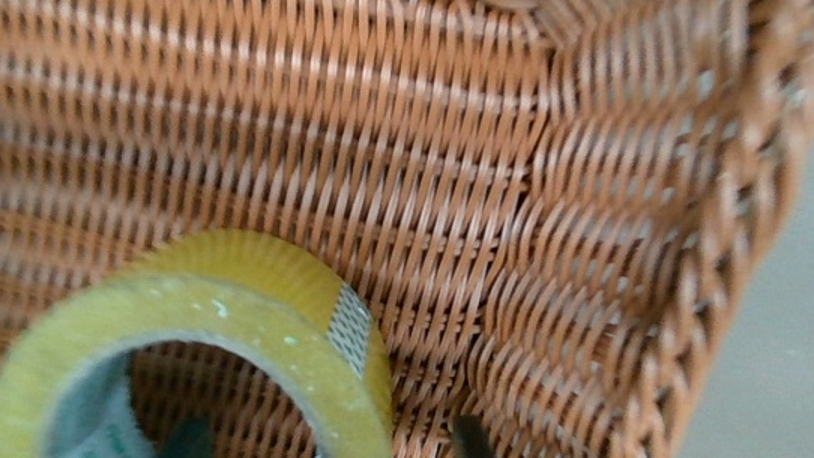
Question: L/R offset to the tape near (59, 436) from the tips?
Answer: Something like 0.074 metres left.

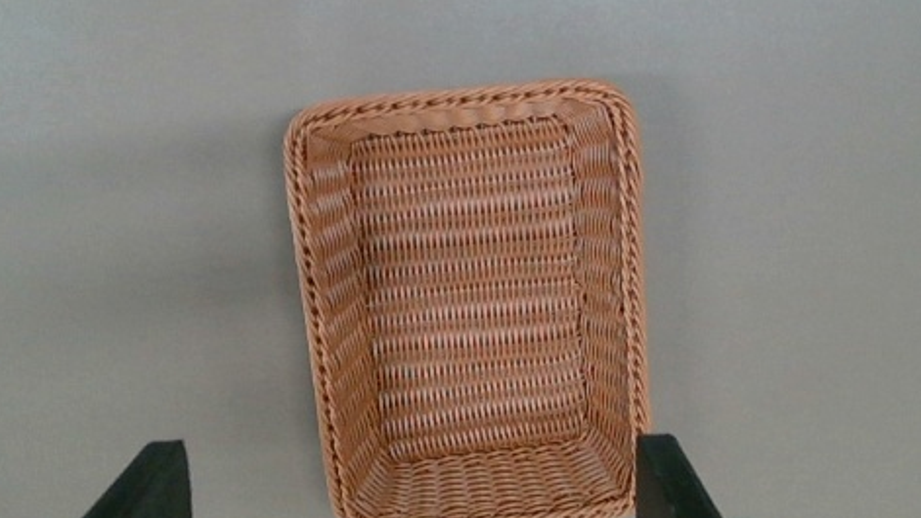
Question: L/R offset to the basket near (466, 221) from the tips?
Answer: Something like 0.016 metres right.

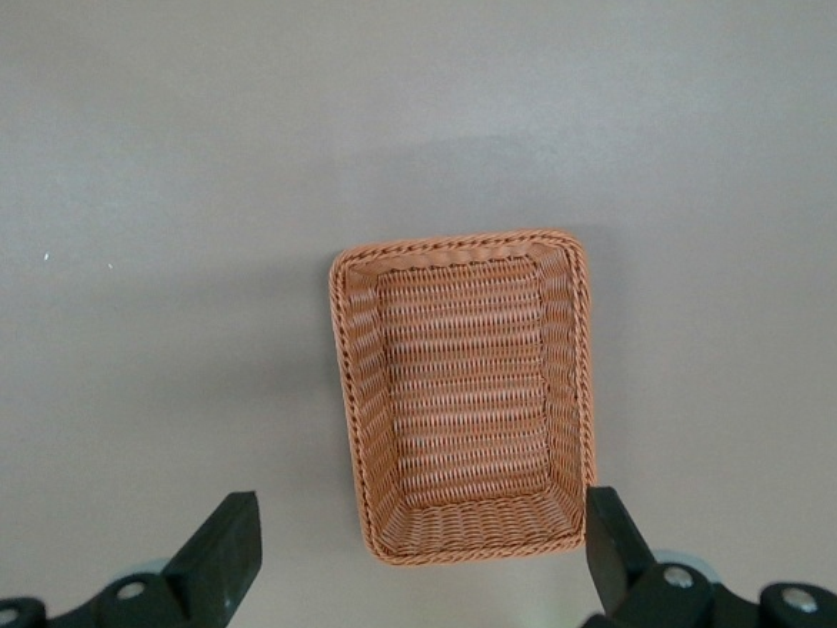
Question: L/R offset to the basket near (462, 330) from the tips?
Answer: Something like 0.016 metres right.

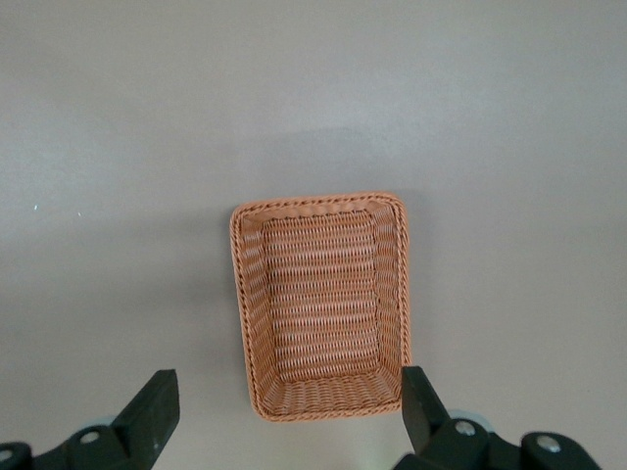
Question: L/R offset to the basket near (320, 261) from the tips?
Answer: Something like 0.022 metres right.

